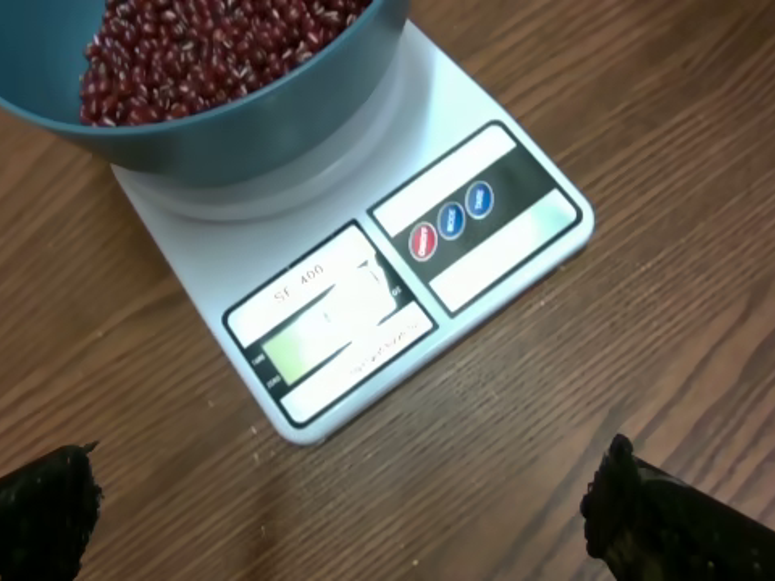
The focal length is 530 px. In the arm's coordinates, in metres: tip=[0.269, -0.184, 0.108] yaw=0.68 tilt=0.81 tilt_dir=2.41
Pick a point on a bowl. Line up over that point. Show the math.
Bowl: pixel (238, 137)
Where the gripper would land: (396, 478)
Offset right in the picture ≈ -0.039 m
Offset up in the picture ≈ 0.096 m
Picture right, in the arm's axes = (cos(yaw), sin(yaw)) = (cos(0.68), sin(0.68)) = (0.778, 0.629)
Picture up, in the arm's axes = (-sin(yaw), cos(yaw)) = (-0.629, 0.778)
Move = offset right × picture right + offset up × picture up = -0.039 × (0.778, 0.629) + 0.096 × (-0.629, 0.778) = (-0.091, 0.050) m
Goal = tip + move = (0.269, -0.184) + (-0.091, 0.050) = (0.178, -0.134) m
Length of the move = √((-0.091)² + 0.050²) = 0.104 m
Lined up already (within 0.02 m)? 0.104 ≥ 0.02, so no
